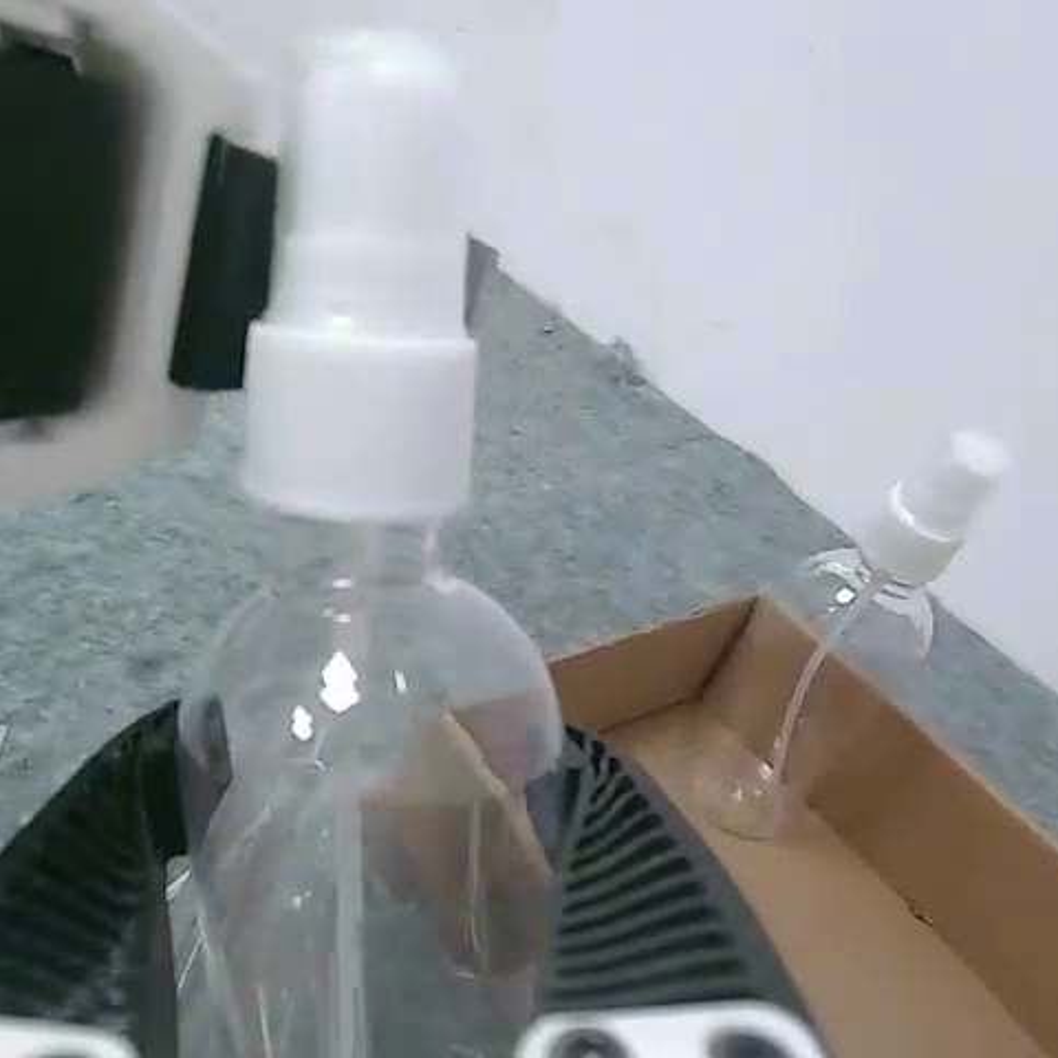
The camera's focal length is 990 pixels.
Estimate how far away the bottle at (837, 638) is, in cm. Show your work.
Real span ≈ 13.7 cm
Opposite edges: (699, 806), (999, 444)
Apparent span = √((999 - 699)² + (806 - 444)²) = 470 px
Distance = focal length × real span / apparent span = 990 × 13.7 / 470 = 28.9 cm
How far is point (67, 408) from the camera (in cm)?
9.6
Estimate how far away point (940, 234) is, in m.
0.45
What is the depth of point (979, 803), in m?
0.29
